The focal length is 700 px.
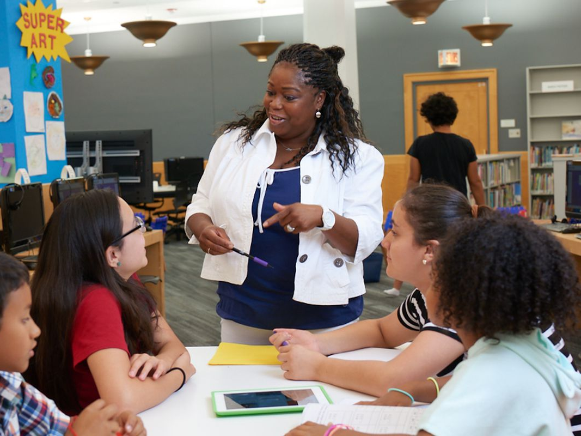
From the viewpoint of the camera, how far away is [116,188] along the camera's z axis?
440cm

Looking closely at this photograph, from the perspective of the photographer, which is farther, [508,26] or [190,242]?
[508,26]

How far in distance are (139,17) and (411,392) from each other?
11338 mm

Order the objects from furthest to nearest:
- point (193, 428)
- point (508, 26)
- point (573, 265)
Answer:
point (508, 26), point (193, 428), point (573, 265)

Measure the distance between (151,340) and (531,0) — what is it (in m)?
10.3

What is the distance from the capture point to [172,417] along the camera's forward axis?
58.5 inches

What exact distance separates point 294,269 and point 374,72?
9644 millimetres

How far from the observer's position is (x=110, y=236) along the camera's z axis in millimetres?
1615

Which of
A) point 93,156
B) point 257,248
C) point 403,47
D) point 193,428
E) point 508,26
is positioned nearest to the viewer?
point 193,428

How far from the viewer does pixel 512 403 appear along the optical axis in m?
1.06

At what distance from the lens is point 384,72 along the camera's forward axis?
36.6ft

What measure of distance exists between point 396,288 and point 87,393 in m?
4.70

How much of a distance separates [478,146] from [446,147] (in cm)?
621

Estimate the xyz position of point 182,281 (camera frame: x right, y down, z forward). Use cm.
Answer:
(-108, 63, 696)

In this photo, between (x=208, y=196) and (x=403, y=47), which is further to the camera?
(x=403, y=47)

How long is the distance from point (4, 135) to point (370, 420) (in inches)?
173

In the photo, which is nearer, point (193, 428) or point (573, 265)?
point (573, 265)

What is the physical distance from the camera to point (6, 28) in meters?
4.89

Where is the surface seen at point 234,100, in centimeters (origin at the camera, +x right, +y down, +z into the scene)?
(-96, -202, 1195)

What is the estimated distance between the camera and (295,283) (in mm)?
1934

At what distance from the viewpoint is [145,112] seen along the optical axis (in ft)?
40.2

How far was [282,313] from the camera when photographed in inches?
79.0

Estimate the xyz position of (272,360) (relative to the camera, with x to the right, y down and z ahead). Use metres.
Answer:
(-0.05, 0.38, 1.85)
